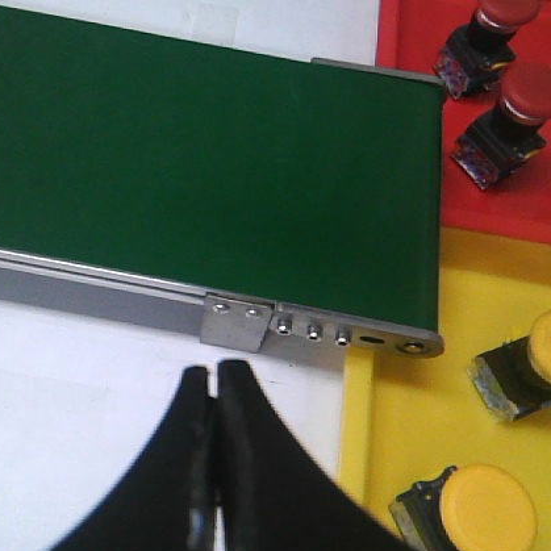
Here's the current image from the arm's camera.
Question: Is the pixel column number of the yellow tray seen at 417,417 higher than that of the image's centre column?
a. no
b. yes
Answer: b

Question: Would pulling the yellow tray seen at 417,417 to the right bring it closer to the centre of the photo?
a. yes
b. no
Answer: b

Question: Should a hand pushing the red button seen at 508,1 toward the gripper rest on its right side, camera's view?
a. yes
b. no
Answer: a

